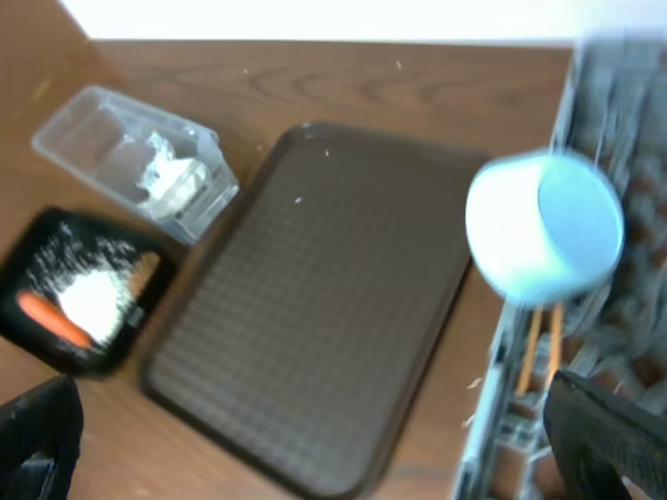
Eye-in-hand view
Query: What distance lies between the brown serving tray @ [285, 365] and the tips of the gripper? Round it. Use a full sentence.
Result: The brown serving tray lies roughly 39 cm from the fingertips.
Query: What's the along-axis gap between the gripper tips and the white cup? Round it. Use a full sentence.
Result: In the gripper's forward direction, the gap from the tips to the white cup measures 21 cm.
Query: Relative to the hand, does the white cup fall on the left or right? Use a full sentence.
Result: The side of the gripper that the white cup is on is the right.
